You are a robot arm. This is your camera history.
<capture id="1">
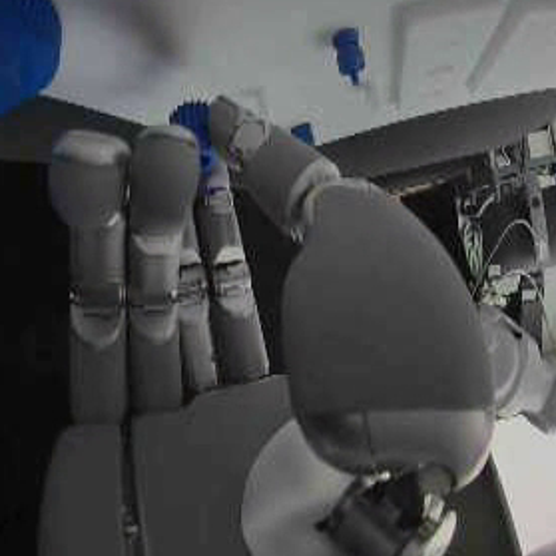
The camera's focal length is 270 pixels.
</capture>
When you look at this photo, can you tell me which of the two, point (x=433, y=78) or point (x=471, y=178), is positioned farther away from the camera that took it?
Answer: Farther: point (x=471, y=178)
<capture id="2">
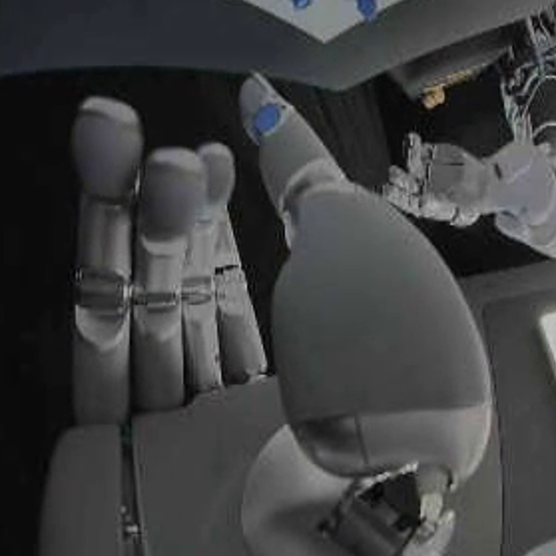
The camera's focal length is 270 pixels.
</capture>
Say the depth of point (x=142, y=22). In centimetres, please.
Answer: That's 15.1 cm.
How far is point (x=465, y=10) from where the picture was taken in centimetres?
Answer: 30.2 cm or so.
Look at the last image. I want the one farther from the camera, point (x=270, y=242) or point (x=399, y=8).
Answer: Probably point (x=270, y=242).
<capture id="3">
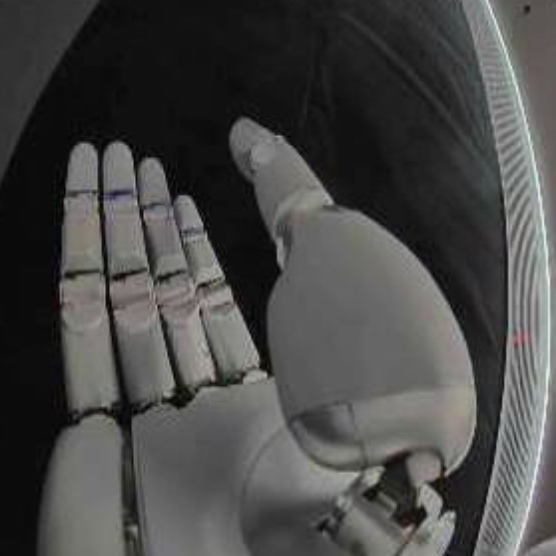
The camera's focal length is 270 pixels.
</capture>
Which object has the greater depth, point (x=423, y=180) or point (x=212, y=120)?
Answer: Point (x=423, y=180), I'd say.
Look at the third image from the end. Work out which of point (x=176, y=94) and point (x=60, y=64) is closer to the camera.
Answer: Point (x=60, y=64) is in front.
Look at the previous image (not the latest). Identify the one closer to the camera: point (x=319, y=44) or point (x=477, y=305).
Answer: Point (x=319, y=44) is closer to the camera.
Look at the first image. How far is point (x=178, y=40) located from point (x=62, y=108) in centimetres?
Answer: roughly 8.5 cm
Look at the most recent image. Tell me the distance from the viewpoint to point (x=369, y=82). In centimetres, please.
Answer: The depth is 82.5 cm.
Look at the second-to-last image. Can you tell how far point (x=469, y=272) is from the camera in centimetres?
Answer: 258.0 cm or so.
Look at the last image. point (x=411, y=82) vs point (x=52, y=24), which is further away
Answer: Point (x=411, y=82), by depth.
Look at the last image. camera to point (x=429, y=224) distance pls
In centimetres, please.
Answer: 91.7 cm or so.
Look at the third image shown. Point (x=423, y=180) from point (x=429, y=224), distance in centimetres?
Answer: About 13.9 cm apart.
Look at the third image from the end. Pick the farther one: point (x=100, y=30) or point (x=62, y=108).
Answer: Point (x=62, y=108) sits farther back.
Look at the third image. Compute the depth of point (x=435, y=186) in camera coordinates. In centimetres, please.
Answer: The depth is 96.0 cm.
